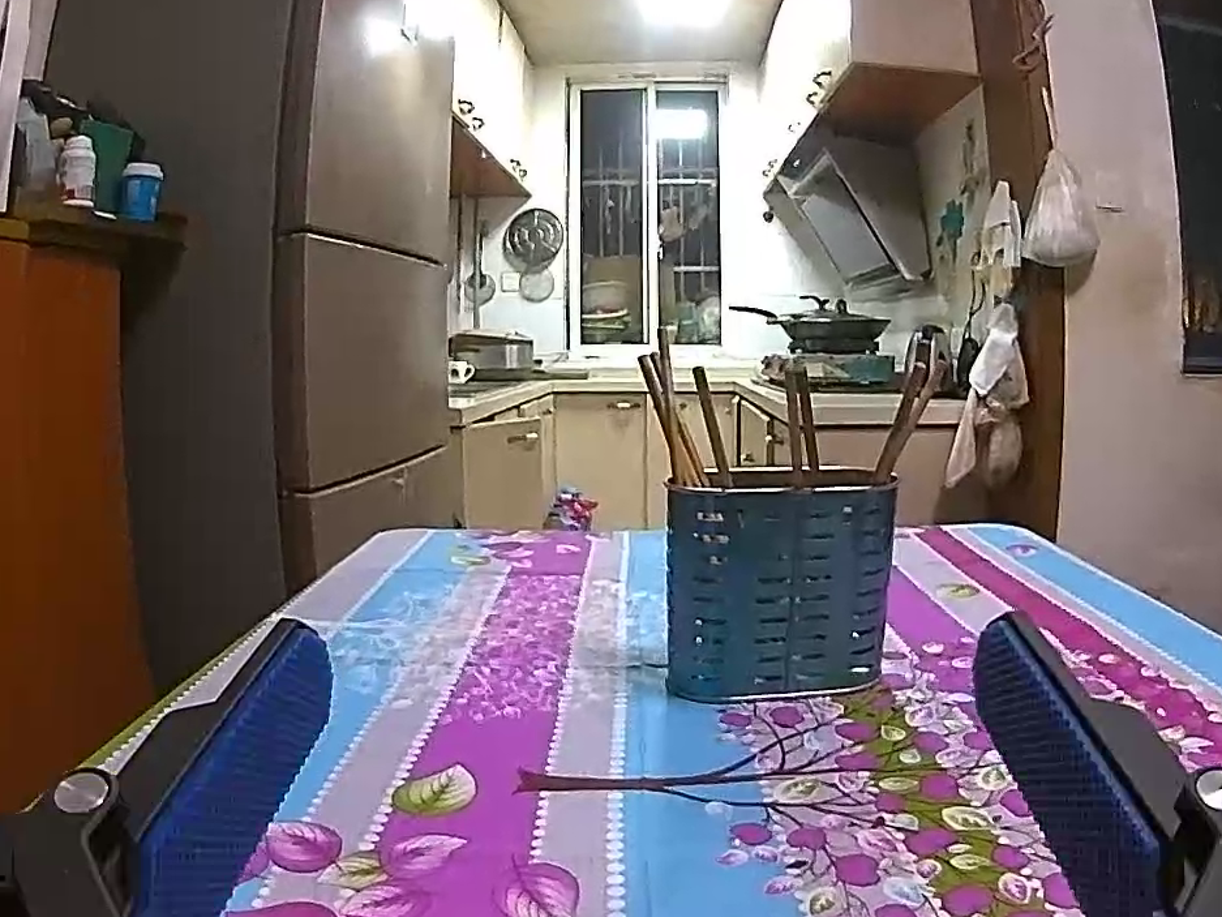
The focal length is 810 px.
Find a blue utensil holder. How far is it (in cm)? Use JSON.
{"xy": [779, 571], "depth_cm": 48.0}
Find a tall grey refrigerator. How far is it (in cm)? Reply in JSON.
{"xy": [243, 24], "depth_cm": 98.3}
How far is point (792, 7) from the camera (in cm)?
264.9
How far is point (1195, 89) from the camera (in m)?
1.657
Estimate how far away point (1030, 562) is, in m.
0.750
